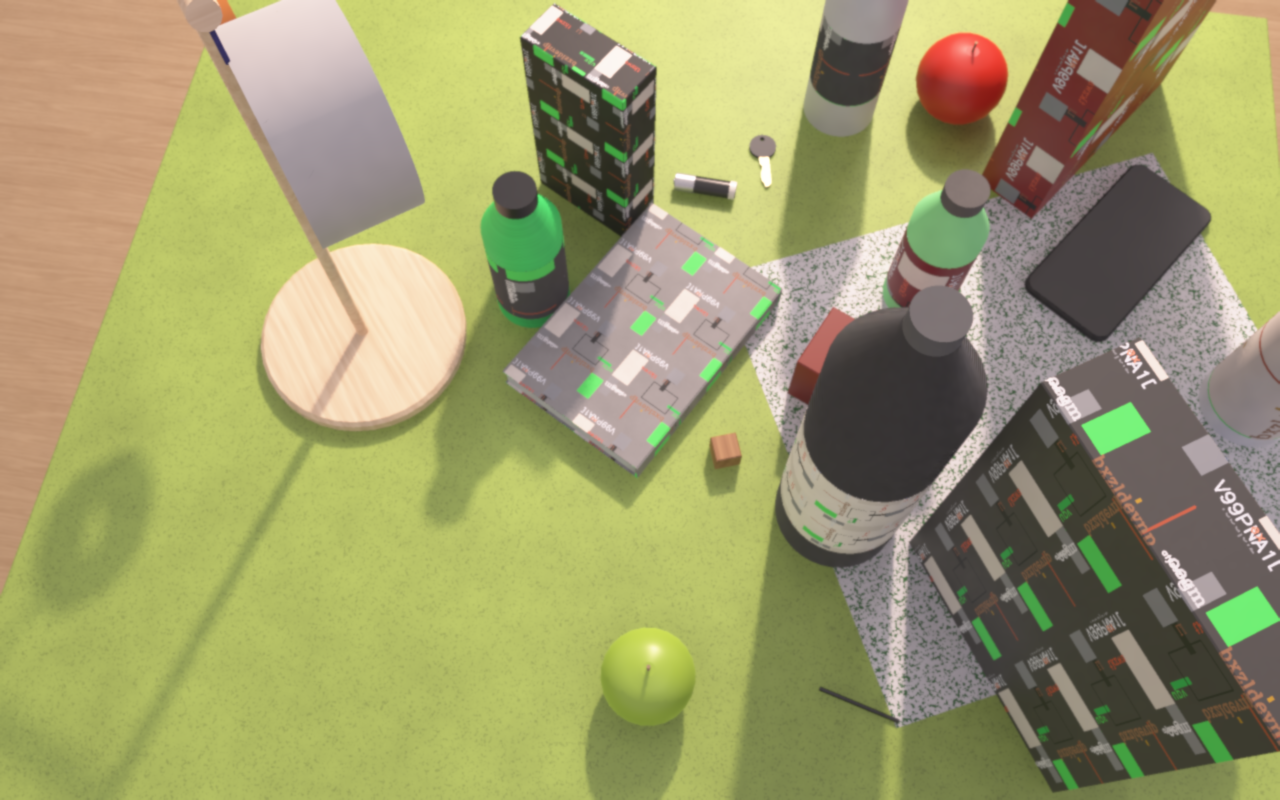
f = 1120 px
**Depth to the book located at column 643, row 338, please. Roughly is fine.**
Somewhere near 33 in.

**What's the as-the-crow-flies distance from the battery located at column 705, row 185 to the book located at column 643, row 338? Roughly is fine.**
That's roughly 6 in.

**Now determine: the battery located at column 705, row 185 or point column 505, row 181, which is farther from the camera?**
The battery located at column 705, row 185, by depth.

